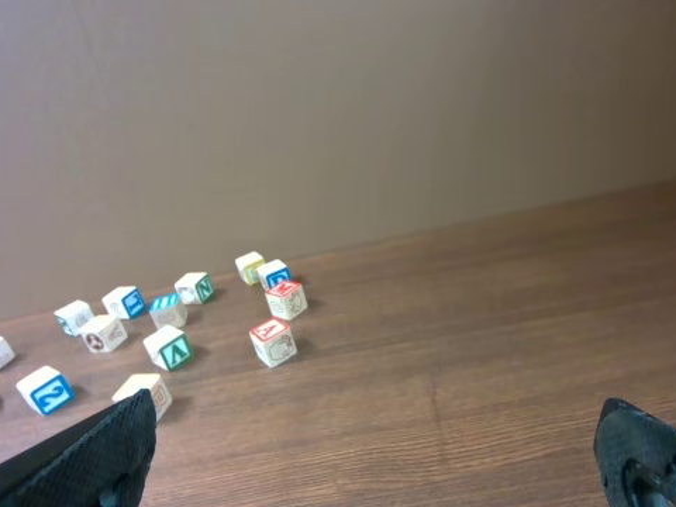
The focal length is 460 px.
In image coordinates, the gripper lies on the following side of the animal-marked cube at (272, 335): right.
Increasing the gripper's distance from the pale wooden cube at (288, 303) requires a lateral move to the right.
